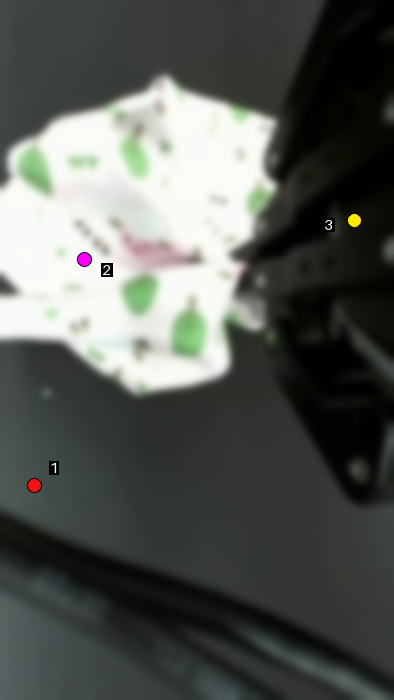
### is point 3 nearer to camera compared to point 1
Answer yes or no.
Yes

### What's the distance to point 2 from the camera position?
6.1 inches

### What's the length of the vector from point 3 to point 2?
4.1 inches

